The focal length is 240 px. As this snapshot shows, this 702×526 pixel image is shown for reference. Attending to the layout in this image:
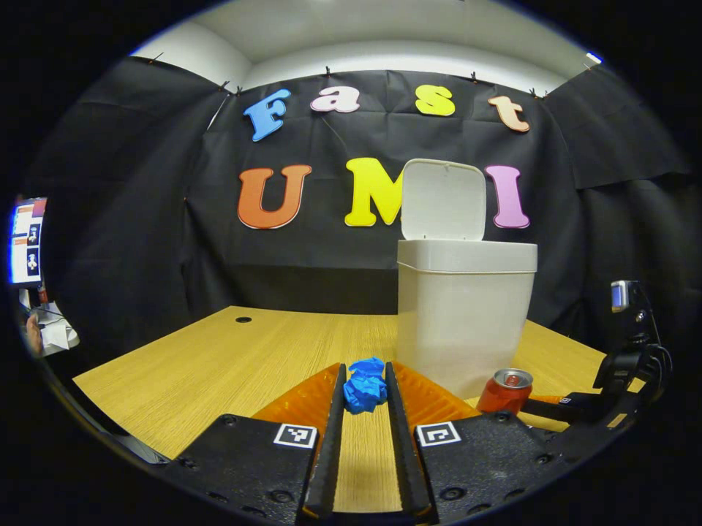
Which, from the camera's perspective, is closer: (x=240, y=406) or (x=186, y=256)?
(x=240, y=406)

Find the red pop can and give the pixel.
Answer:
(505, 391)

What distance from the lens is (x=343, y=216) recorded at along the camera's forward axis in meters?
0.775

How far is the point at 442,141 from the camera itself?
0.766m

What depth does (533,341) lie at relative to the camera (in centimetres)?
42.8

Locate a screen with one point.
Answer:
[28,241]

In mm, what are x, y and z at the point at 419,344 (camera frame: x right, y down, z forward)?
(85, 117, 268)

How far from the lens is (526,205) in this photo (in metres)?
0.689

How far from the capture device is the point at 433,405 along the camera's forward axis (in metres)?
0.074

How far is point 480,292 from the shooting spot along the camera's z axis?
0.245m

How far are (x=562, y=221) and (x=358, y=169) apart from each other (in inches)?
32.91

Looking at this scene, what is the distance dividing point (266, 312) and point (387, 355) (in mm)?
437

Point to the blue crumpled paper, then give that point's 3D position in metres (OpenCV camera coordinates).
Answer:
[365,385], at (0.006, 0.068, 0.100)

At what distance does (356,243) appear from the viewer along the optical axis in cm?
76.5

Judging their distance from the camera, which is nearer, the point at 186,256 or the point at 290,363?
the point at 290,363

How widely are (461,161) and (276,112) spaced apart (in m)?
0.812

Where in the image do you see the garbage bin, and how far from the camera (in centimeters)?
[465,314], 25.1 centimeters

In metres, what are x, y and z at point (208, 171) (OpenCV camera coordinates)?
(-0.607, -0.436, 0.776)

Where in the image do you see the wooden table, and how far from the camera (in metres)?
(224,358), 0.381 metres

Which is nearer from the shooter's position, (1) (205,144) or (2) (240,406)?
(2) (240,406)

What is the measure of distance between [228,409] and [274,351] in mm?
216

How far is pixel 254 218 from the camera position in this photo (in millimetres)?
785
